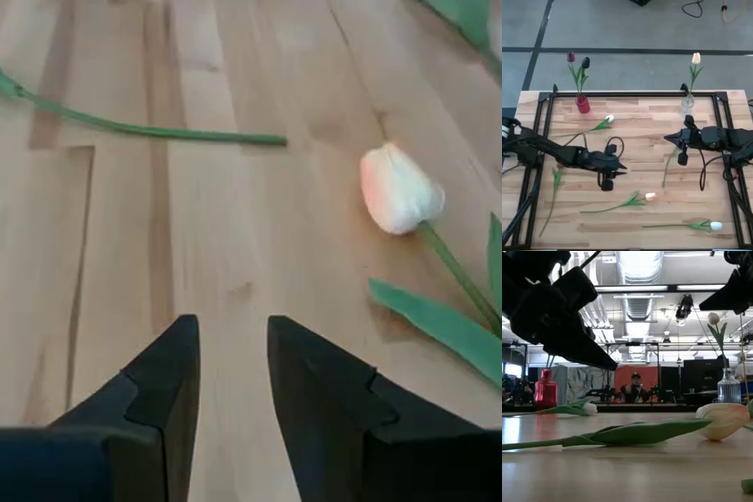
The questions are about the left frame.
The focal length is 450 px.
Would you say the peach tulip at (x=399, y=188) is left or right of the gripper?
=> Right
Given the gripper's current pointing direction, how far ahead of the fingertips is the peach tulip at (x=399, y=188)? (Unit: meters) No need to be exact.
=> 0.11 meters
